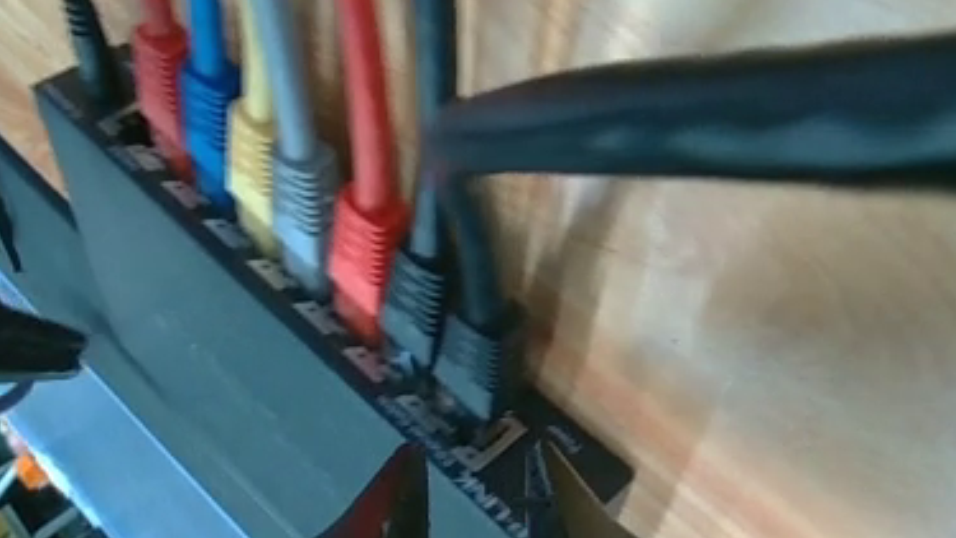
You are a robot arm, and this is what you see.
How far forward, along the gripper's axis, is the end black plug near [478, 360] from the tips of the jaws (mm)? Roughly is fine. Write numbers in words.
Eighteen millimetres
